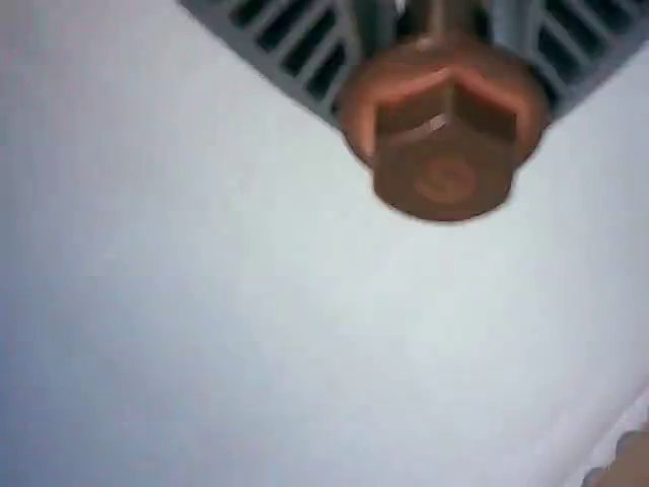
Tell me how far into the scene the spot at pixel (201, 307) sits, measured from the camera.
The depth is 32.0 cm.
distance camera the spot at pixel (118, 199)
It's roughly 33.4 cm from the lens.
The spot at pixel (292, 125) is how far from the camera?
It's roughly 29.4 cm from the lens.
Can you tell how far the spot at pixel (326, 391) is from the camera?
Roughly 30.1 cm.
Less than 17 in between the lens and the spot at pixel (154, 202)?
Yep
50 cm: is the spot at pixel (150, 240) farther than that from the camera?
Nope
